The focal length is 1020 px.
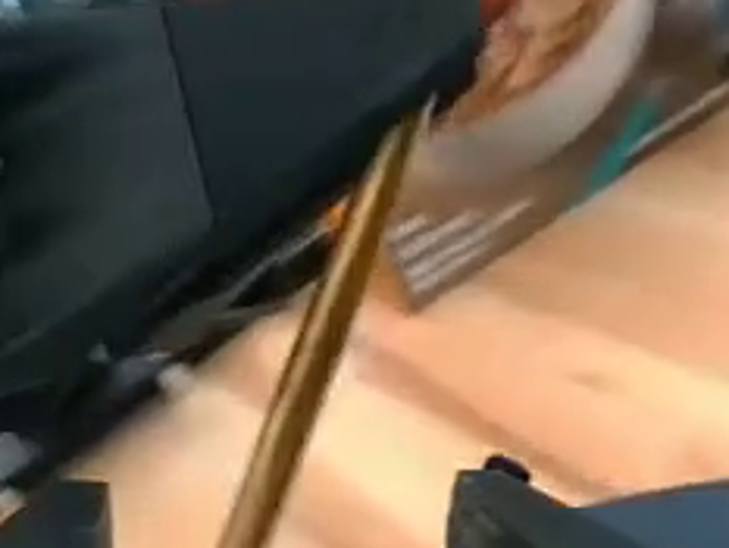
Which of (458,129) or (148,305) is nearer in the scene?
(148,305)

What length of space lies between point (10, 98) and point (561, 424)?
29.4 centimetres

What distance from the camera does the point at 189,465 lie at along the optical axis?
0.458m

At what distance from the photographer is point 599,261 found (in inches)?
18.12

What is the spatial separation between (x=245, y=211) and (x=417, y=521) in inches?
10.48

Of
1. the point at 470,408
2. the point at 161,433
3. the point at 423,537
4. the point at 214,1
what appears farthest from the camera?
the point at 161,433

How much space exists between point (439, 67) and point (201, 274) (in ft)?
0.126

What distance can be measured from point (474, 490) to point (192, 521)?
33.9 cm

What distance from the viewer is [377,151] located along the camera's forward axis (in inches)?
4.98

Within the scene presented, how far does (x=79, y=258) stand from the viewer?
4.76 inches

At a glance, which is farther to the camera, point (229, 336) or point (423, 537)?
point (229, 336)

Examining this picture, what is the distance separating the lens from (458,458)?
38.6 cm

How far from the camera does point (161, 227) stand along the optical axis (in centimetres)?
12.0

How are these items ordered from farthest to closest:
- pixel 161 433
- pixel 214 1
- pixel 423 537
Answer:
pixel 161 433 > pixel 423 537 > pixel 214 1

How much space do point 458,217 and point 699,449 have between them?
0.166m

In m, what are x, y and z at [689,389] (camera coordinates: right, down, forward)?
(0.110, 0.041, 0.371)

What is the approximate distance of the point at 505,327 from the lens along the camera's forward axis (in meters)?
0.447

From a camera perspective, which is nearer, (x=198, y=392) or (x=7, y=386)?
(x=7, y=386)

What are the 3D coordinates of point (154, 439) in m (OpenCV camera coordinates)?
(-0.105, 0.082, 0.490)

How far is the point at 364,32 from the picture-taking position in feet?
0.400

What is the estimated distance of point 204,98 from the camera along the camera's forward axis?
119mm

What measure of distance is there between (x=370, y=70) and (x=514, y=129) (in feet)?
1.180

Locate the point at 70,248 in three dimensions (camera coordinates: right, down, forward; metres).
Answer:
(-0.036, -0.003, 0.121)
